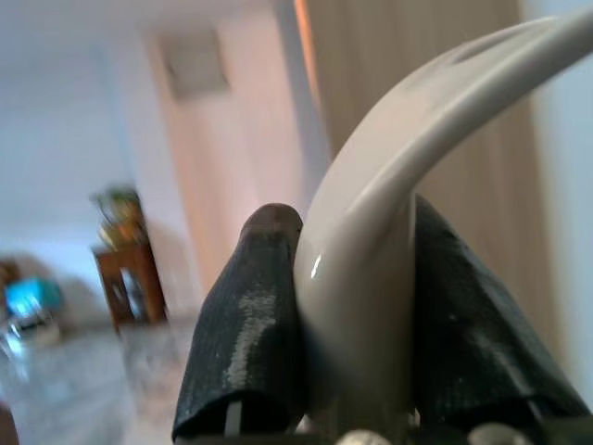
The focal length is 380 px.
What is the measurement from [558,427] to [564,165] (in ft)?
2.778

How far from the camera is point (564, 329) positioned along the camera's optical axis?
0.838 m

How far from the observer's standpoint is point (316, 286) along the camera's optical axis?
2.39 inches

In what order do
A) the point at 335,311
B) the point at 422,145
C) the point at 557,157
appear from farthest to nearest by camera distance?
1. the point at 557,157
2. the point at 422,145
3. the point at 335,311

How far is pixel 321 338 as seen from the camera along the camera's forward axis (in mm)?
61

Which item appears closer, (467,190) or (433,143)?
(433,143)

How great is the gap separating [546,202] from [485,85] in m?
0.878

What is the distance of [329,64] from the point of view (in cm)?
85.4

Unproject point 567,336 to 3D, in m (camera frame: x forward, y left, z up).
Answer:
(0.837, -0.608, -0.264)

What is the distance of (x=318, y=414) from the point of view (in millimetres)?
66

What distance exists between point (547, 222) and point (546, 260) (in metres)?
0.085

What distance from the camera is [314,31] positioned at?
0.853 metres

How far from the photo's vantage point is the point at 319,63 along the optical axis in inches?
33.65

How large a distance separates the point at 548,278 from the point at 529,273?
4.4cm

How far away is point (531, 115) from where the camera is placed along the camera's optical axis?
796mm

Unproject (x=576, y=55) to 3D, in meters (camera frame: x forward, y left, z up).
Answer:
(0.088, -0.066, 0.038)

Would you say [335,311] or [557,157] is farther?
[557,157]

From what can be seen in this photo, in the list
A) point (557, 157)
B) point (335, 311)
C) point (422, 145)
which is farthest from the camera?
point (557, 157)

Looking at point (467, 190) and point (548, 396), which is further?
point (467, 190)

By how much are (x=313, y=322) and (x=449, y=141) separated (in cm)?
6.2

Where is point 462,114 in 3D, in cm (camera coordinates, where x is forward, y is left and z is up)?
(9.4, -4.2, 2.6)

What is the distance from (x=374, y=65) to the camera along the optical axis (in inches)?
33.24
